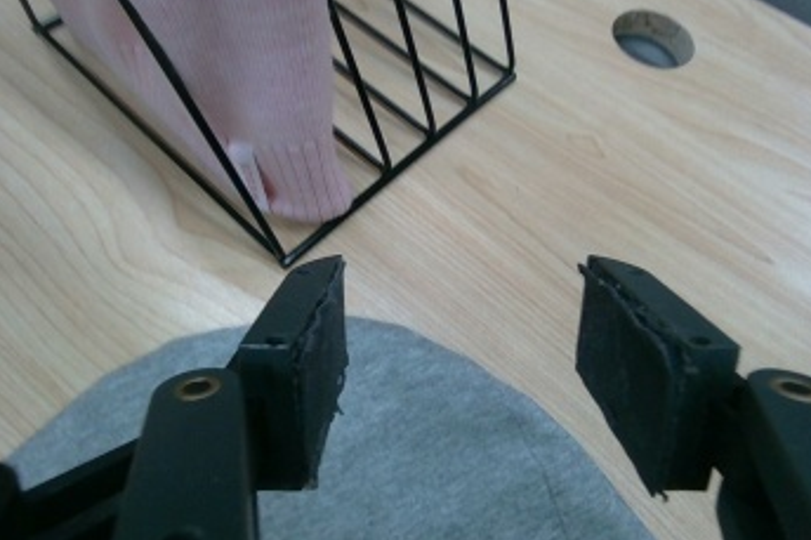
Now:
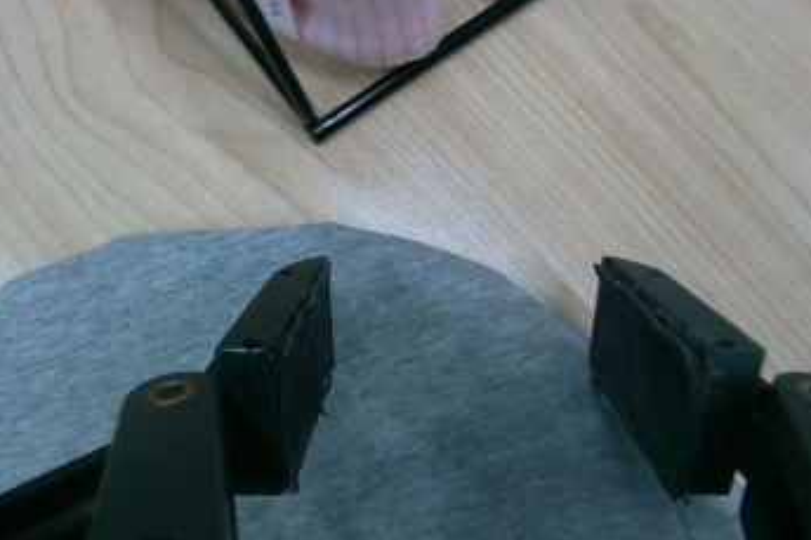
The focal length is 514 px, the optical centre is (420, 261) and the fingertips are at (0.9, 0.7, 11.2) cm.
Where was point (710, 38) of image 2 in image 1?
[503, 183]
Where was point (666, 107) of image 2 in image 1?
[484, 222]
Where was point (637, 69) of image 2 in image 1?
[465, 204]
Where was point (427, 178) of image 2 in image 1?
[355, 281]
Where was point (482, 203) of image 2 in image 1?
[390, 291]
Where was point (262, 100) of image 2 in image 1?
[247, 247]
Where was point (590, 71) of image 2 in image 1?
[439, 208]
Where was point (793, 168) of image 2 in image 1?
[558, 247]
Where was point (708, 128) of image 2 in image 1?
[509, 231]
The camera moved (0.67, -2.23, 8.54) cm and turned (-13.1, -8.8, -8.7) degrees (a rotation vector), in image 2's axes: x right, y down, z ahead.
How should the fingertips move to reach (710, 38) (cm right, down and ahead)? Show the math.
In image 1: (503, 183)
Lens distortion: small
With the camera's turn undone = (503, 183) rotated by (13.1, 8.8, 8.7) degrees = (617, 72)
Shift in x = 617 - 710 = -93 px
Pixels from centre = 617 - 420 = 197 px
Depth = (focal length × move right - pixels from centre × move ahead) / shift = (514 × 0.67 - 197 × 8.54) / (-93) = (344.38 - 1682.38) / (-93) = -1338 / (-93) = 14.4 cm
Right of the camera = (x - centre x) × depth / focal length = (710 - 420) × 14.4 / 514 = 8.1 cm
Down from the camera = (y - centre y) × depth / focal length = (38 - 261) × 14.4 / 514 = -6.2 cm
From the fingertips = (right, down, depth) - fingertips = (8.1, -6.2, 14.4) - (0.9, 0.7, 11.2) = (7.2, -6.9, 3.2) cm
Between the fingers? no
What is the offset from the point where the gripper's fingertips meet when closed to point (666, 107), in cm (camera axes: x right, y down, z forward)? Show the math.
In image 1: (484, 222)
Lens distortion: small
With the camera's turn undone = (484, 222) rotated by (13.1, 8.8, 8.7) degrees = (586, 114)
Shift in x = 586 - 666 = -80 px
Pixels from centre = 586 - 420 = 166 px
Depth = (focal length × move right - pixels from centre × move ahead) / shift = (514 × 0.67 - 166 × 8.54) / (-80) = (344.38 - 1417.64) / (-80) = -1073.26 / (-80) = 13.4 cm
Right of the camera = (x - centre x) × depth / focal length = (666 - 420) × 13.4 / 514 = 6.4 cm
Down from the camera = (y - centre y) × depth / focal length = (107 - 261) × 13.4 / 514 = -4.0 cm
From the fingertips = (right, down, depth) - fingertips = (6.4, -4.0, 13.4) - (0.9, 0.7, 11.2) = (5.5, -4.7, 2.2) cm
Between the fingers? no
